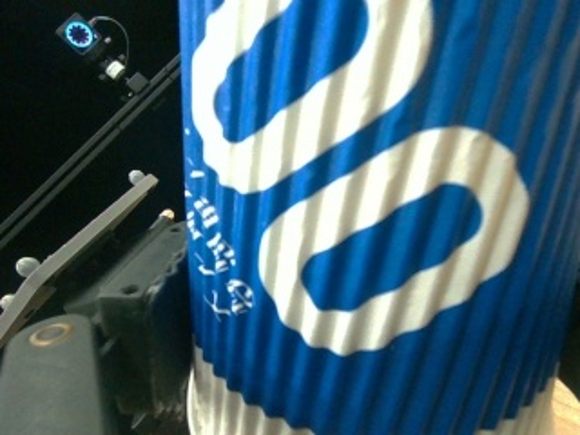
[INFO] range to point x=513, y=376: 5.8cm
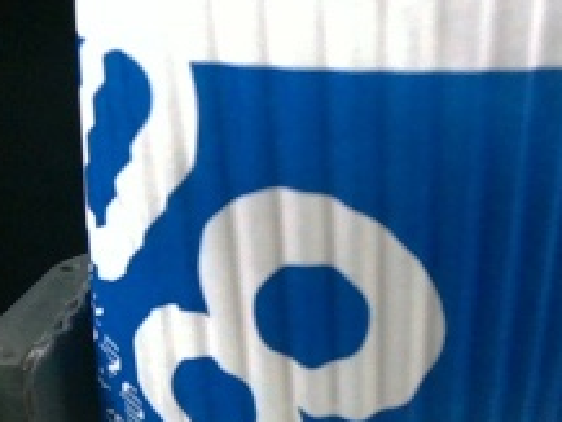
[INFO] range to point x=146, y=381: 6.3cm
